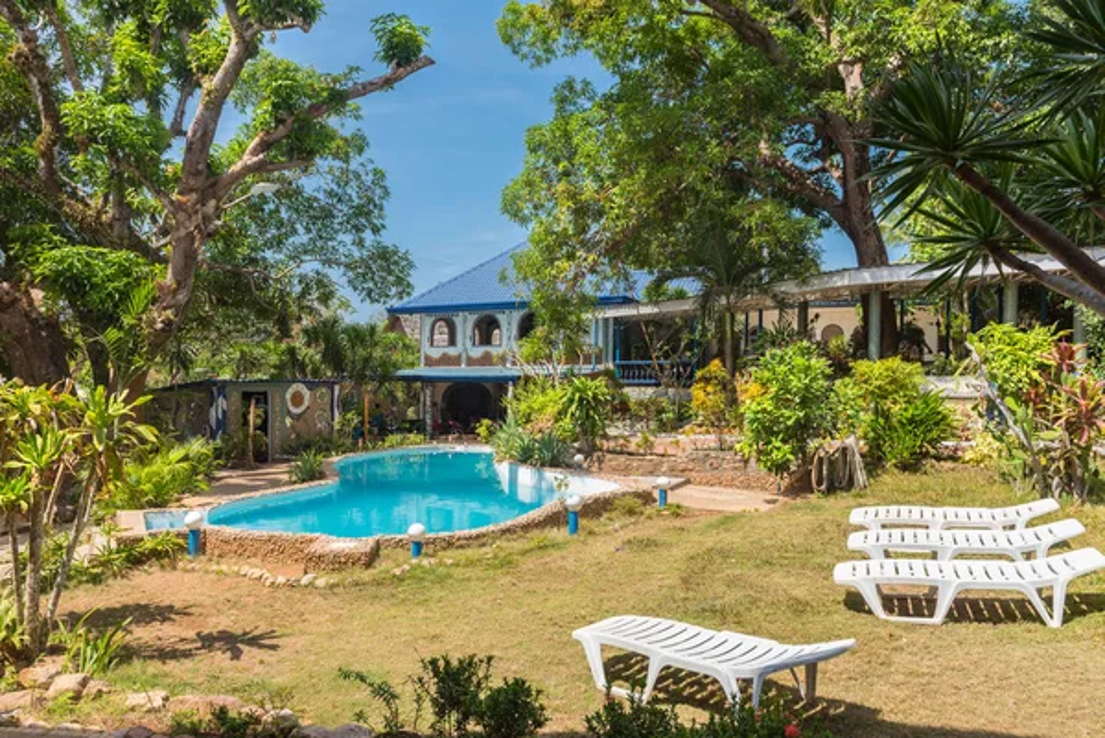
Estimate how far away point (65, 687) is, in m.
5.188
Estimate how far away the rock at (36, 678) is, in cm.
553.5
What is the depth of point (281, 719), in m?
4.447
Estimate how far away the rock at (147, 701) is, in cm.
494.1
